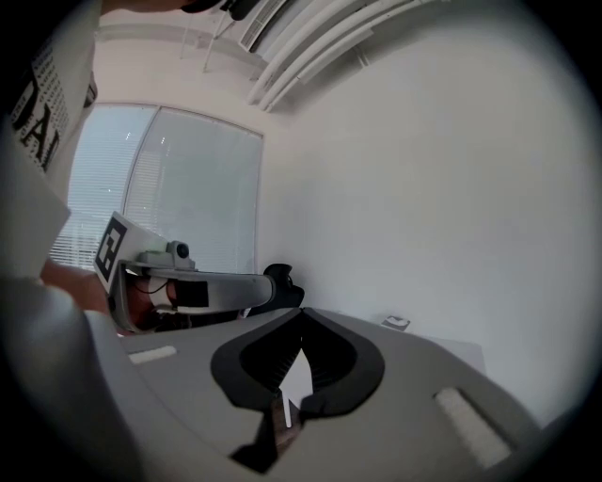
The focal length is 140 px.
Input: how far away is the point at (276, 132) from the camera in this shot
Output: Close to 153.5 centimetres.
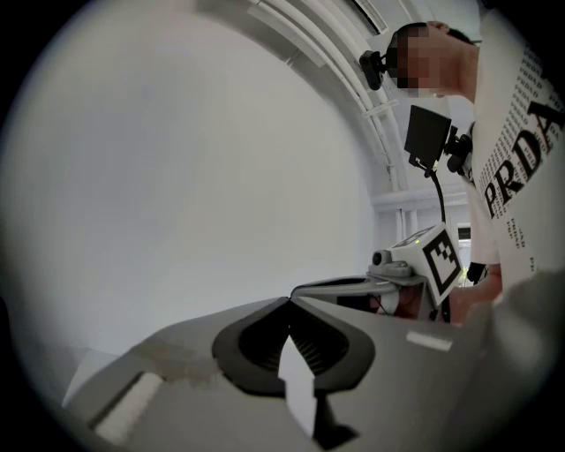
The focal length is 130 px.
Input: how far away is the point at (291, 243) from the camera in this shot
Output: Close to 64.4 centimetres.
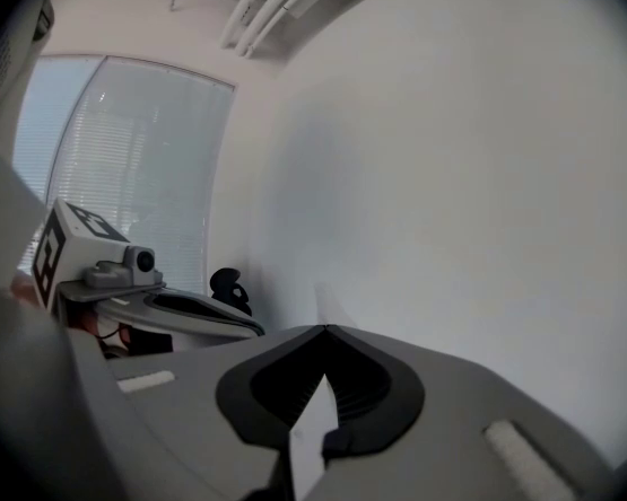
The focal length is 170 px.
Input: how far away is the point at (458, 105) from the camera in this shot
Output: Close to 25.1 centimetres.
